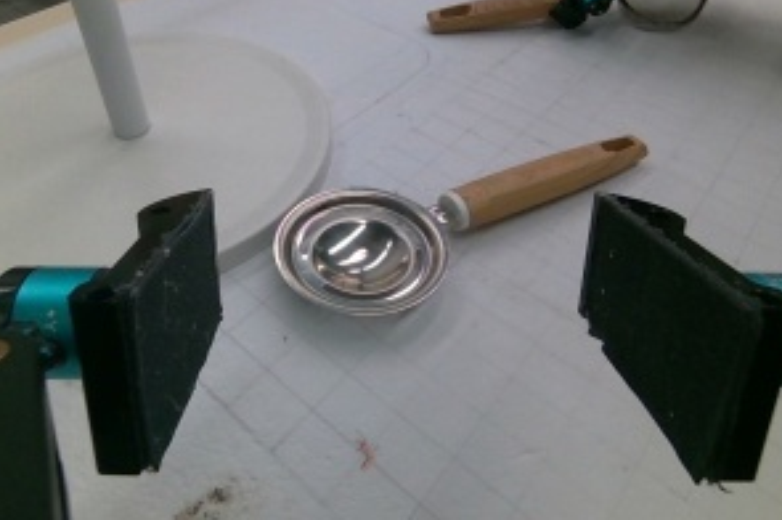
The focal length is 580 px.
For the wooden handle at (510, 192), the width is 2 centimeters.
